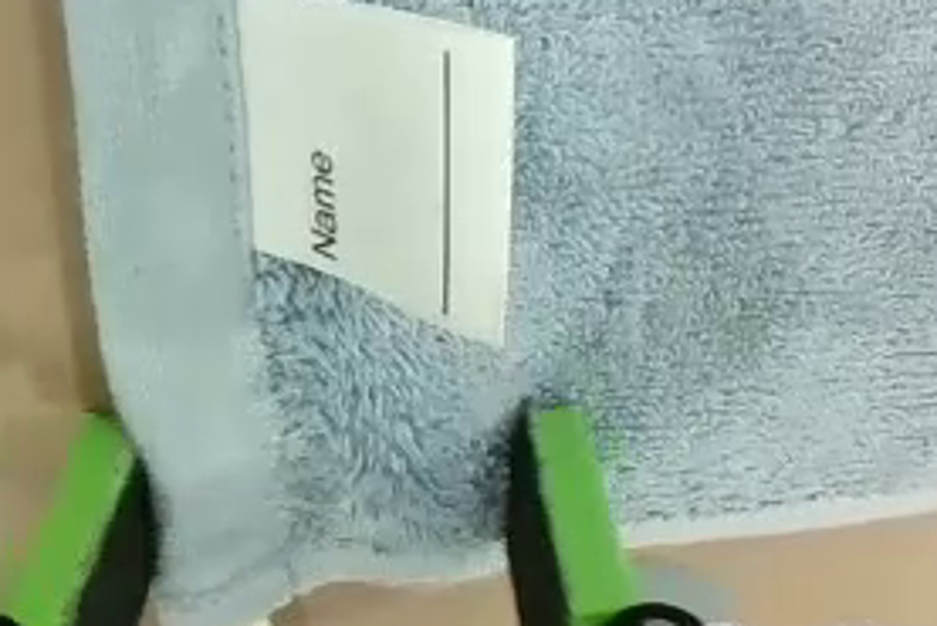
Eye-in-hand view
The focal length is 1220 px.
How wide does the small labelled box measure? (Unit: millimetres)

I don't see any small labelled box in this image.

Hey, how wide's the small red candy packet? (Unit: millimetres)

I'd need a view that shows the small red candy packet, and this one doesn't.

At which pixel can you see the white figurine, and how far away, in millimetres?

This image doesn't seem to have a white figurine in it.

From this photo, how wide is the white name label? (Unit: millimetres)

Looks like 28 mm.

